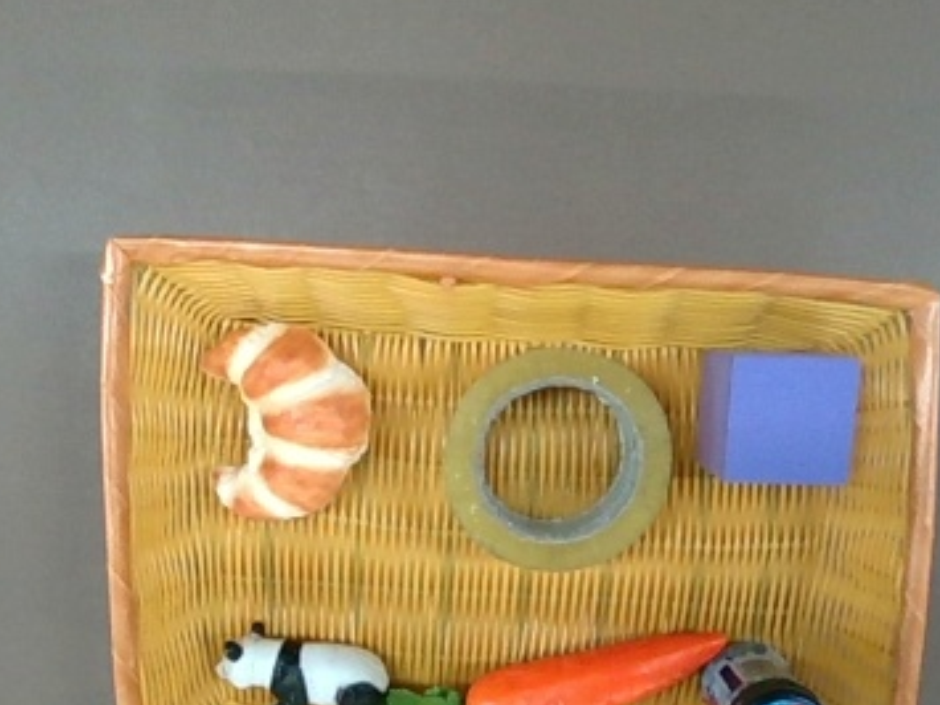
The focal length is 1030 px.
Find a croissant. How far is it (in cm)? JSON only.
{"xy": [311, 401], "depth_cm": 49.7}
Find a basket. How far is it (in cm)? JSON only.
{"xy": [803, 568], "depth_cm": 55.6}
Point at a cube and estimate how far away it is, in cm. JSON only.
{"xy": [779, 414], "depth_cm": 48.2}
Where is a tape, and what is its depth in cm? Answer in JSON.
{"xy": [591, 536], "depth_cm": 50.7}
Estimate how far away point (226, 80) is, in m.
0.53
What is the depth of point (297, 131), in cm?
53.2
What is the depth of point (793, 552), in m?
0.56
